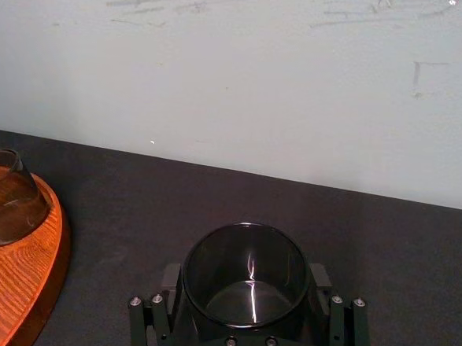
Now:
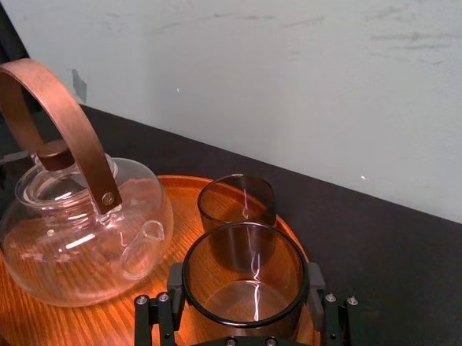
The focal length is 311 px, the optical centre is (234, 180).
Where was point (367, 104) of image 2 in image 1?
[129, 73]
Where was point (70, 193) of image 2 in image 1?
out of view
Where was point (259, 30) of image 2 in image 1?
[14, 4]
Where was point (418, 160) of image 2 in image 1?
[183, 120]
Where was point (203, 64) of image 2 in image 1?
out of view
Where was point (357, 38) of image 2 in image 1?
[98, 8]
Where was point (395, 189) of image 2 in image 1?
[178, 151]
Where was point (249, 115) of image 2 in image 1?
[41, 97]
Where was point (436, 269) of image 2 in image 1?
[190, 212]
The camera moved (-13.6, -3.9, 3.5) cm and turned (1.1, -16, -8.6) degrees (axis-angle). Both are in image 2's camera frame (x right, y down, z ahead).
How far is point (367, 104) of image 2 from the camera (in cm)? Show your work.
In image 1: (129, 73)
Lens distortion: small
Without the rotation = (129, 73) rotated by (-1.1, 16, 8.6) degrees = (235, 77)
Parallax in x = 235 - 367 = -132 px
Pixels from centre = 235 - 234 = 1 px
Depth = (focal length * move right - pixels from centre * move ahead) / parallax = (311 * (-13.6) - 1 * 3.5) / (-132) = (-4229.6 - 3.5) / (-132) = -4233.1 / (-132) = 32.1 cm
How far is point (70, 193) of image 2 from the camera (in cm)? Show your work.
In image 1: out of view, so can't triangulate
Estimated depth ≈ 23.6 cm
